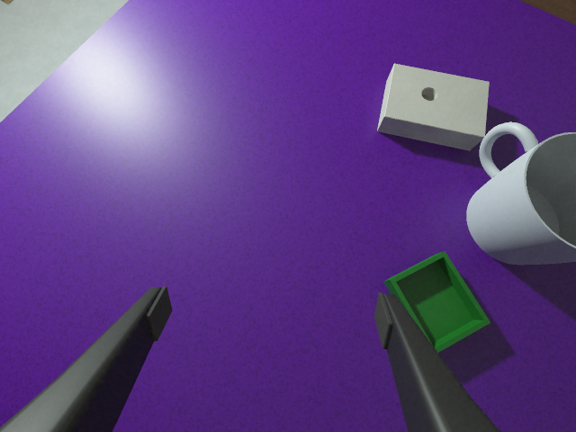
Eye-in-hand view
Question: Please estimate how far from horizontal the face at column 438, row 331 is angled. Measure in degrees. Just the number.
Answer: 0

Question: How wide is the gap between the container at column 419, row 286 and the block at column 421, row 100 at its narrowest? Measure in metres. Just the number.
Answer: 0.122

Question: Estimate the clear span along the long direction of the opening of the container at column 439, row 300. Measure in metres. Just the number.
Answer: 0.062

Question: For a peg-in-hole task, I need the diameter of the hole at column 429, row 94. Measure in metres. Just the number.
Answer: 0.016

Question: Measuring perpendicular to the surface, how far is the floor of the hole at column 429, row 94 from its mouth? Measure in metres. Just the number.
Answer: 0.012

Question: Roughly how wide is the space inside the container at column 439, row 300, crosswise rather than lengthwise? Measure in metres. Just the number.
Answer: 0.051

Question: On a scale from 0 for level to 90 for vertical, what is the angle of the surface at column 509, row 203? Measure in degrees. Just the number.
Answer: 88

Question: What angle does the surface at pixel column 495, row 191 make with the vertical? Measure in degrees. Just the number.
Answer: 3

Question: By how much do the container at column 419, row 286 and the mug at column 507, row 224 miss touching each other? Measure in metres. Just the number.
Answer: 0.040

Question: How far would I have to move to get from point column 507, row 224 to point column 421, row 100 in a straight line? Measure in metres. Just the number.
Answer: 0.150

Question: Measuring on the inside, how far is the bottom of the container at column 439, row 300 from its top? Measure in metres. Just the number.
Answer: 0.016

